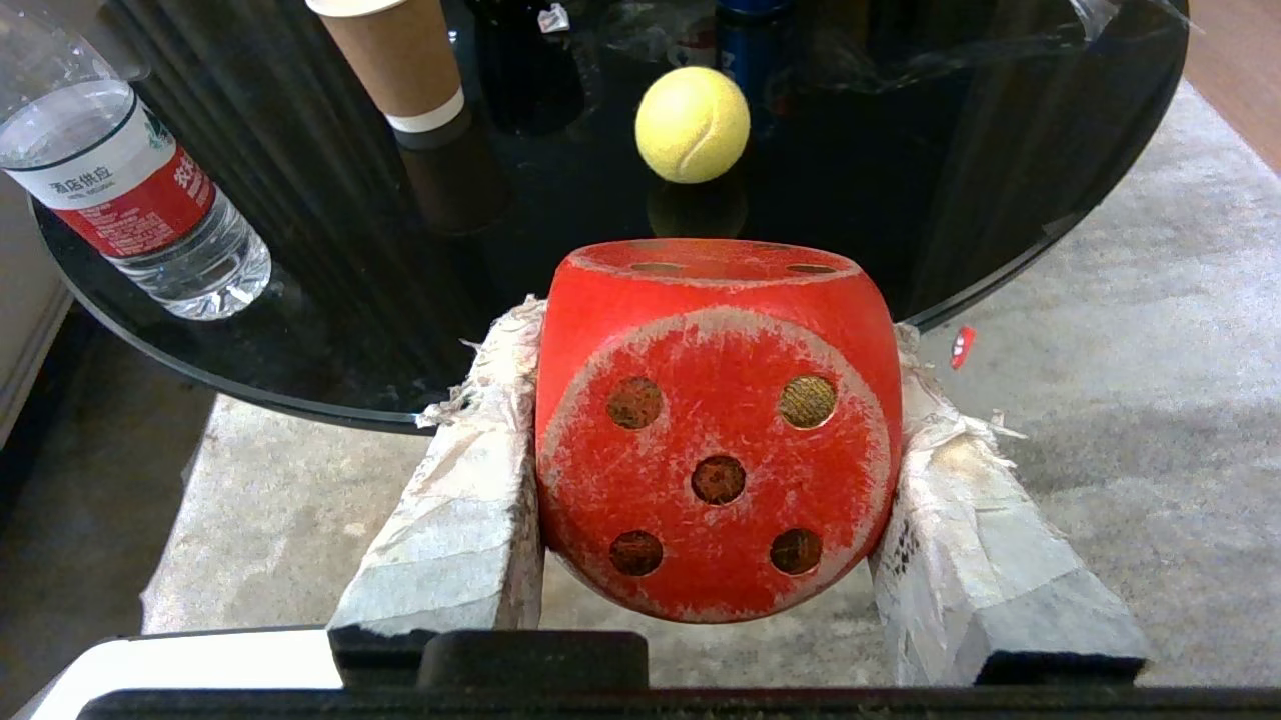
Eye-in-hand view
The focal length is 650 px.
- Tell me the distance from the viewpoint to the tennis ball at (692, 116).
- About 34.5 centimetres.
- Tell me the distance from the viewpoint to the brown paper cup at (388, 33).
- About 39.1 centimetres.
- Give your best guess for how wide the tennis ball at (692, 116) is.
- About 6.3 centimetres.
